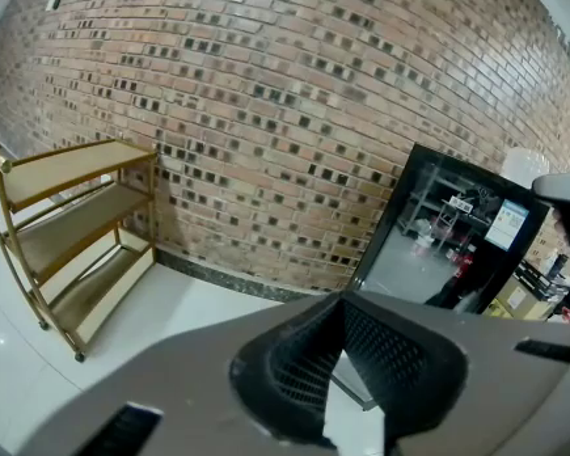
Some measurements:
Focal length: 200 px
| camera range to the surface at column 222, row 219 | 0.995 metres |
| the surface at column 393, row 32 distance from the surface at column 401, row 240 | 0.834 metres |
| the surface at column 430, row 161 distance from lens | 0.398 metres |
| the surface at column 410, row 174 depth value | 0.447 metres |
